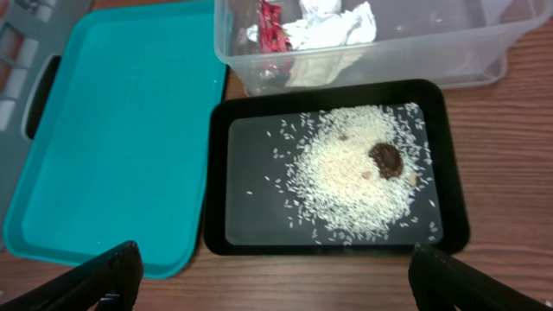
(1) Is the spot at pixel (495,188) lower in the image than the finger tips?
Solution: No
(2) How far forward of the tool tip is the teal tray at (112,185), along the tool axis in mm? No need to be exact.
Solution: 270 mm
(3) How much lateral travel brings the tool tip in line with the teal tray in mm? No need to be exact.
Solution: Left: 232 mm
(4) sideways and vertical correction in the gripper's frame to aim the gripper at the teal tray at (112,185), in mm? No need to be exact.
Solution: Left: 232 mm, down: 134 mm
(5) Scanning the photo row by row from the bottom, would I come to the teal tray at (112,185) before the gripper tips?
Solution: No
